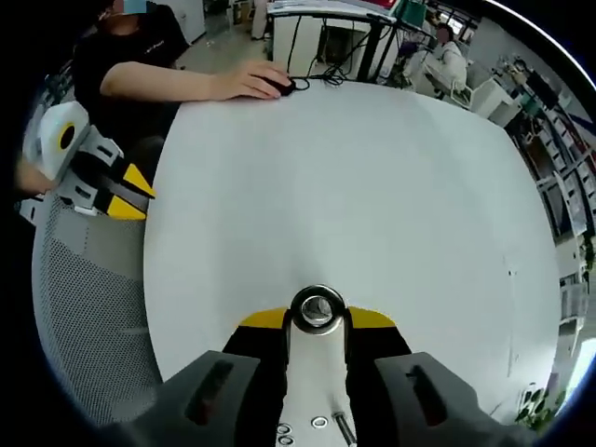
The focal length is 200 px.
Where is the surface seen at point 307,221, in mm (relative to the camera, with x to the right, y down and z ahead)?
(-1, -2, 221)

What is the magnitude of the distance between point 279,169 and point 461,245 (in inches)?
11.28

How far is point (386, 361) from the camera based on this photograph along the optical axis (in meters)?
0.053

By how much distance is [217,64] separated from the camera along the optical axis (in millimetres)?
1565

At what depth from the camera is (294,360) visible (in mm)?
165

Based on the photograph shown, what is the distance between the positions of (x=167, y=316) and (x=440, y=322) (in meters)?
0.333

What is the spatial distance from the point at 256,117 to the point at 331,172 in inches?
6.22

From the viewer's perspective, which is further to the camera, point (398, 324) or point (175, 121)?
point (175, 121)

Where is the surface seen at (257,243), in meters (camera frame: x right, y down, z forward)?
(-0.055, 0.022, 0.206)

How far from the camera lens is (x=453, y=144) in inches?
12.47

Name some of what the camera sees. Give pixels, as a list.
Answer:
- washer (317, 308)

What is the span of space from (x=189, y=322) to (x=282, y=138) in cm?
26.7

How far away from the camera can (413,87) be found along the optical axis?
1.519 meters

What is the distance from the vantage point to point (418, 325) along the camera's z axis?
187mm

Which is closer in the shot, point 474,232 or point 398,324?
point 398,324

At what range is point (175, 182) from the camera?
0.733ft

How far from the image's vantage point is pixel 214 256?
7.70 inches
